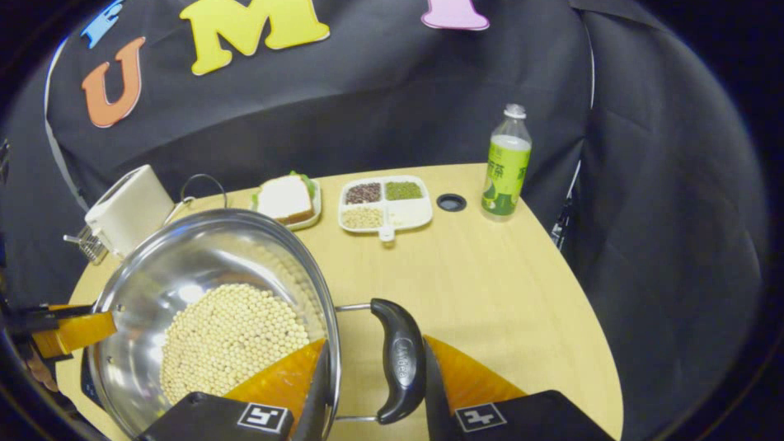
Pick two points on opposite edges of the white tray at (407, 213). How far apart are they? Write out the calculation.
Real size ≈ 16.3 cm
Edge pixels: (338, 208), (432, 208)
Size in the image = 432 - 338 = 94 px
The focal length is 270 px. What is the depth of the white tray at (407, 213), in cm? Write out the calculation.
Depth = focal length * real size / size in the image = 270 * 16.3 / 94 = 46.8 cm
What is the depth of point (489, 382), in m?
0.086
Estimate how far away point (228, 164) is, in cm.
63.4
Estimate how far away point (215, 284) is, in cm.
23.5
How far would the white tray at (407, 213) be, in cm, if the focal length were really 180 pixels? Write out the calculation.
Depth = focal length * real size / size in the image = 180 * 16.3 / 94 = 31.2 cm
